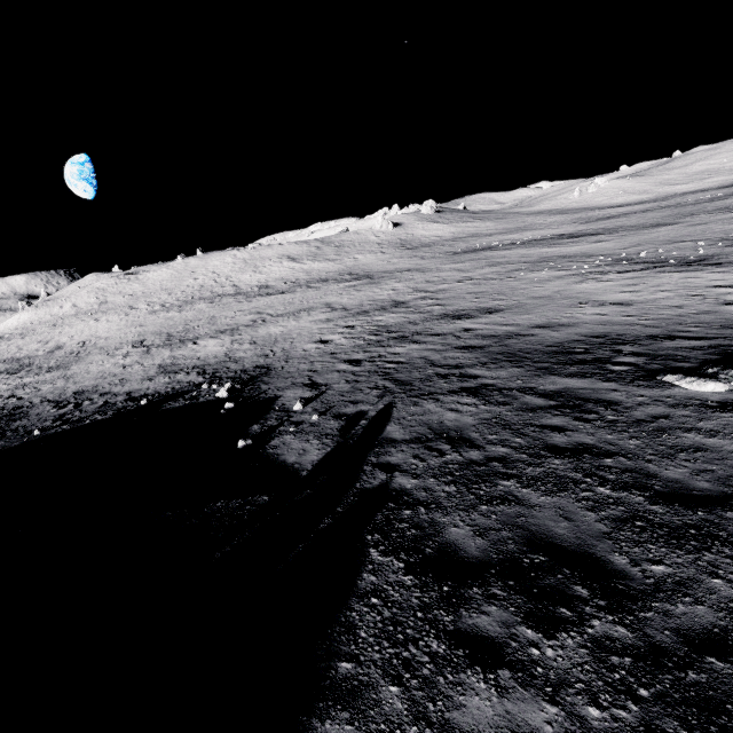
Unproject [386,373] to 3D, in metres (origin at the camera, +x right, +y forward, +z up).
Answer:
(0.78, 14.34, -0.29)

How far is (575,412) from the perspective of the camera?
30.3 feet

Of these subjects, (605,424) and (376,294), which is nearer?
(605,424)

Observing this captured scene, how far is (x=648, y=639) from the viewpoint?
3953mm

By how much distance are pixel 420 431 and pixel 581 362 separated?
21.9 feet

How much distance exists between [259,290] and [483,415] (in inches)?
1640

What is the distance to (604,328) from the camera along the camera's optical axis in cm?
1538

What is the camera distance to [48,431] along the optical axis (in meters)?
14.3

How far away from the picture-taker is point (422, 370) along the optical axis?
14.0m

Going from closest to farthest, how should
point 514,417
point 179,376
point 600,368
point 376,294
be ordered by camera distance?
1. point 514,417
2. point 600,368
3. point 179,376
4. point 376,294

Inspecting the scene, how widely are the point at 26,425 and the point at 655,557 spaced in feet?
72.8

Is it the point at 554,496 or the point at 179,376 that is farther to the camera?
the point at 179,376

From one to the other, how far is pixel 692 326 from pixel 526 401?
29.7 feet

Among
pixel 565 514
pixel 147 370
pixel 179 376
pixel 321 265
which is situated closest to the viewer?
pixel 565 514

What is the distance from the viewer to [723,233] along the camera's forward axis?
30219 mm

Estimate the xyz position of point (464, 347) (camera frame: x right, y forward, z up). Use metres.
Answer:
(4.24, 15.88, 0.82)

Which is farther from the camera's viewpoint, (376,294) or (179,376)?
(376,294)

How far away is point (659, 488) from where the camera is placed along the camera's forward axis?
20.4 ft

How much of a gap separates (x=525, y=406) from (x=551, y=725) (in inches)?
290

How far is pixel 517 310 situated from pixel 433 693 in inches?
763

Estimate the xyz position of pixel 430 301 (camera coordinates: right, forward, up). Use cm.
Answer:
(457, 2638, 466)

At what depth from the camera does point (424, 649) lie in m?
4.16

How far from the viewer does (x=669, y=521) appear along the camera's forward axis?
5.49 metres
